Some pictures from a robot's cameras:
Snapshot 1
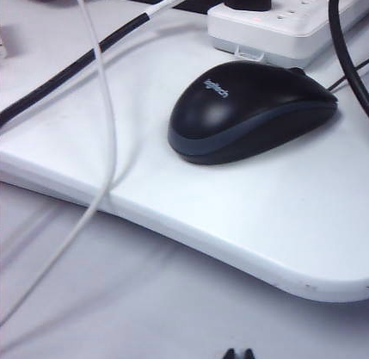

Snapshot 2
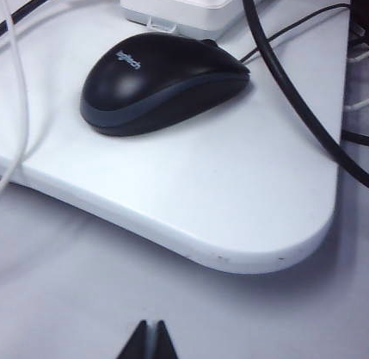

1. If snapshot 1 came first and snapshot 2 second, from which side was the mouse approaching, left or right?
right
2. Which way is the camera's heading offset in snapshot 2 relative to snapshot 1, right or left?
right
